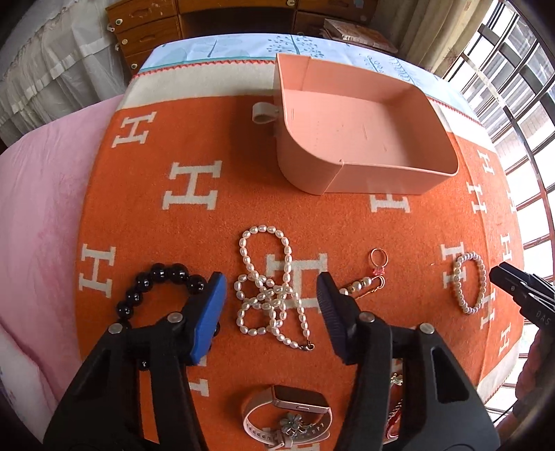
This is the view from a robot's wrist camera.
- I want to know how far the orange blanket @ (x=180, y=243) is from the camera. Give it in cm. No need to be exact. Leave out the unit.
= 15
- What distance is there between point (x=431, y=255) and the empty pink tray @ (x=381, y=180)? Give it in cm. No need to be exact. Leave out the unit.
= 9
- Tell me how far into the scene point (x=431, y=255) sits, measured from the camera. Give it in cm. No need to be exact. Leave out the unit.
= 16
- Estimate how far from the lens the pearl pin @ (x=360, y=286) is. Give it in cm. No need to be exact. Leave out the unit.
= 14
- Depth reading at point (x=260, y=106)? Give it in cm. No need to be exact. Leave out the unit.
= 16
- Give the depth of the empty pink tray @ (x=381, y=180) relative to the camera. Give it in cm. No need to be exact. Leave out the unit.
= 15
